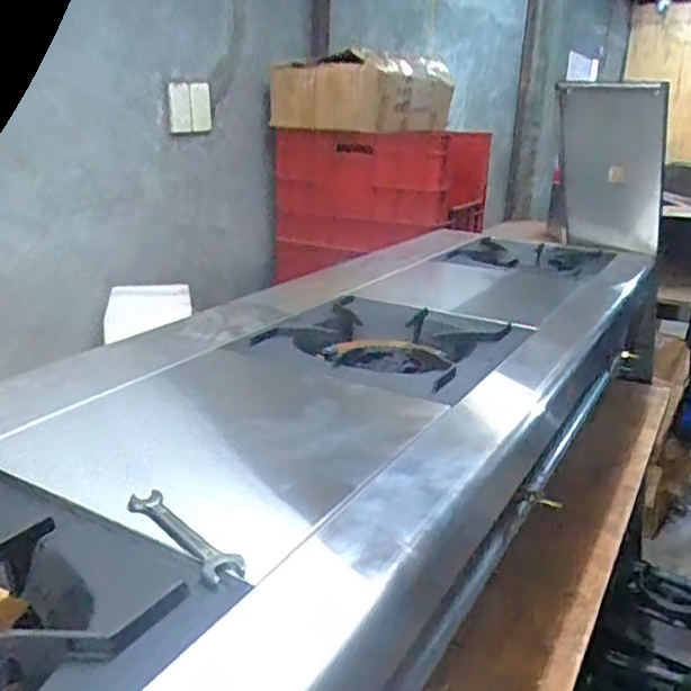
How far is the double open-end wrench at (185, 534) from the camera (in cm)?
44.5
